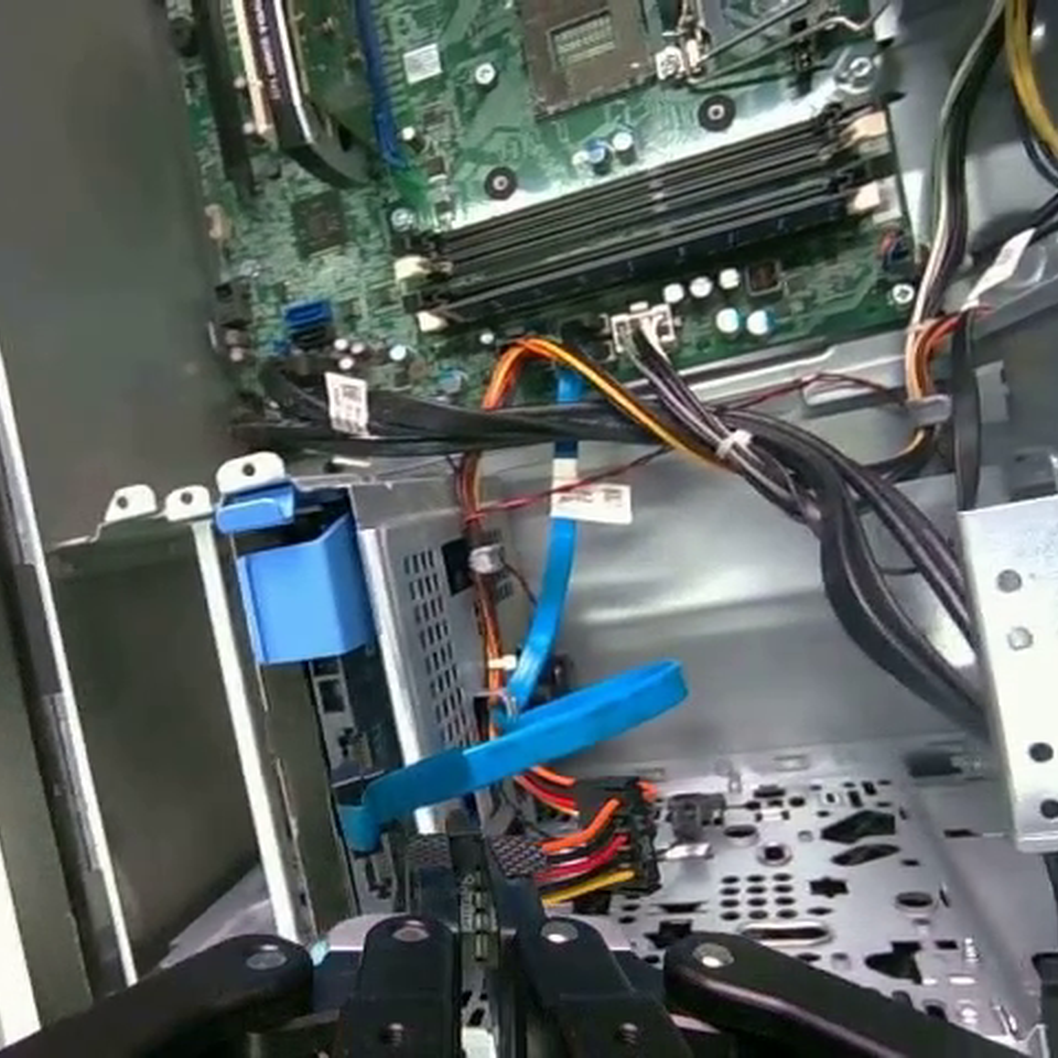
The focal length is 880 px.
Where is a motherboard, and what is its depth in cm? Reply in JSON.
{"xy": [446, 177], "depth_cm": 32.1}
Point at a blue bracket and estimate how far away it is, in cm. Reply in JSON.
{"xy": [567, 726], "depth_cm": 16.0}
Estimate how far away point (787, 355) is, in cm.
29.2
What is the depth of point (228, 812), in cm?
29.1
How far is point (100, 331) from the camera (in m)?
0.269
